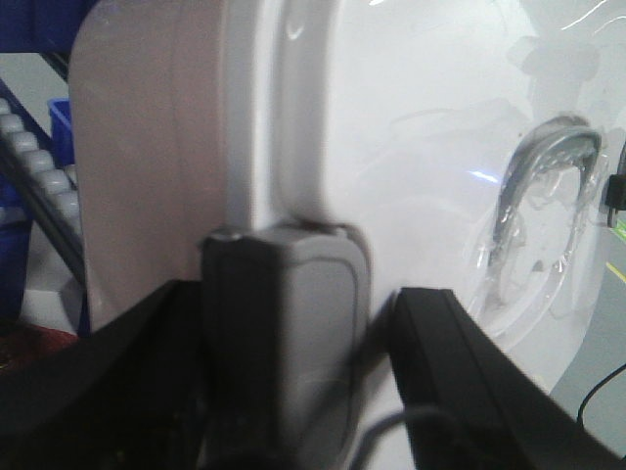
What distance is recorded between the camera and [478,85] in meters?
0.132

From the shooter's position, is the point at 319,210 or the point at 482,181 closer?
the point at 319,210

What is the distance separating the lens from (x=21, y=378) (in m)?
0.069

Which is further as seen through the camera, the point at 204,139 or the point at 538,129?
the point at 538,129

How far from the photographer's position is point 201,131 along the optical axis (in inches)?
3.88

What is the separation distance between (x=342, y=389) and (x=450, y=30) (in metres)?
0.086

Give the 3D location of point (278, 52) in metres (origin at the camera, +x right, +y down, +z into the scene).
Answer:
(-0.004, -0.030, 0.090)

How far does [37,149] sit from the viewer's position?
0.481m

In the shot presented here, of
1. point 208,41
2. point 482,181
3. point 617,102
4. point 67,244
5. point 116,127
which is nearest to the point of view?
point 208,41

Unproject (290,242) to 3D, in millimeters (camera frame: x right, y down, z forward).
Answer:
(-2, 5, 84)

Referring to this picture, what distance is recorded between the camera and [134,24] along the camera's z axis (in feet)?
0.353

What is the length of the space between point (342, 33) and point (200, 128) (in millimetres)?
34

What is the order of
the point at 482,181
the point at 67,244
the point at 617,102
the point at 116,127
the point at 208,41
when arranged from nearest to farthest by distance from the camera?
the point at 208,41
the point at 116,127
the point at 482,181
the point at 617,102
the point at 67,244

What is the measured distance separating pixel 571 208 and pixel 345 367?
0.158 metres

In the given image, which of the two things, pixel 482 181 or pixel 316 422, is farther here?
pixel 482 181

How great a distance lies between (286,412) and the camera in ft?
0.305

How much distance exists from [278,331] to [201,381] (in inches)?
0.67

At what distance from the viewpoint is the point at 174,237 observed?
0.114m

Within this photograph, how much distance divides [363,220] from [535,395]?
0.154 feet

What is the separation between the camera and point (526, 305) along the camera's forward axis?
21.7cm

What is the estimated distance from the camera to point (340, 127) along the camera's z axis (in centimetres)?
9.5

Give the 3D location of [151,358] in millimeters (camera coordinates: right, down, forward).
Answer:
(-25, 24, 81)

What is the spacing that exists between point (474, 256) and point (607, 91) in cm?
10.5
